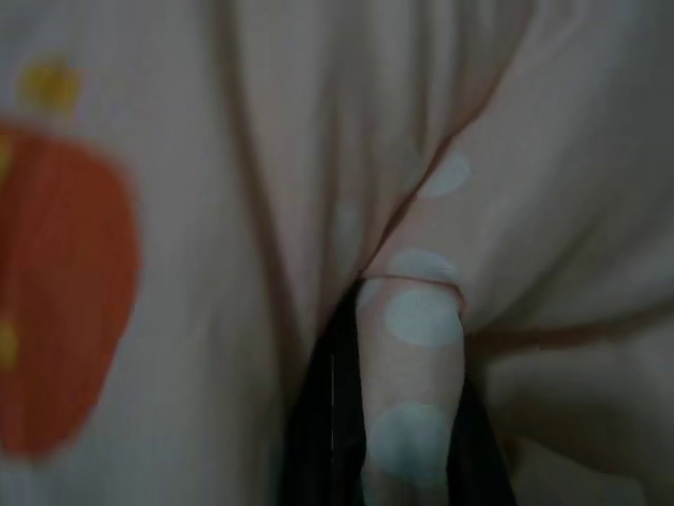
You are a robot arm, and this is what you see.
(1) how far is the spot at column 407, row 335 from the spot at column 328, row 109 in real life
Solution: 0.037 metres
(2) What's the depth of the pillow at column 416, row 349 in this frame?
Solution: 0.065 metres
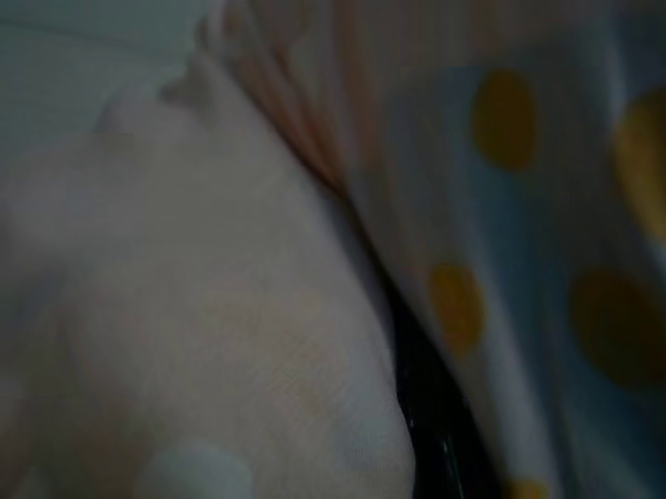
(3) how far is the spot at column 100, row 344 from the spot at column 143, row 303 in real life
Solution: 0.008 metres
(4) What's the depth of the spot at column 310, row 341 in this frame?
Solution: 0.063 metres
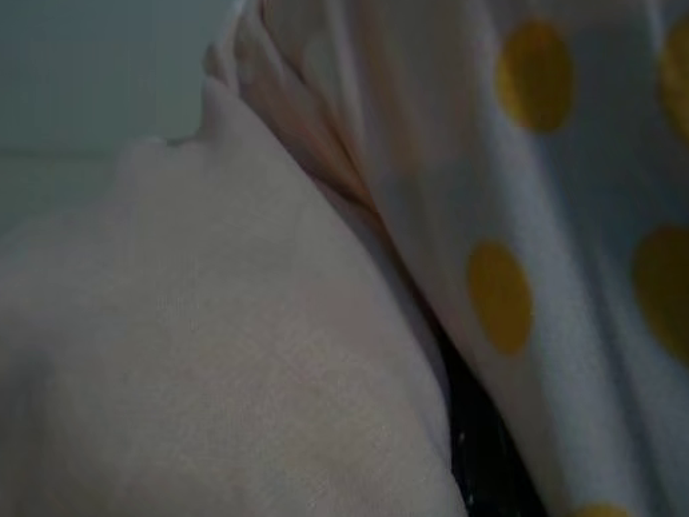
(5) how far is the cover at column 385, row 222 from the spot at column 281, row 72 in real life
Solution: 0.034 metres
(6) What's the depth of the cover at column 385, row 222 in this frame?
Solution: 0.084 metres
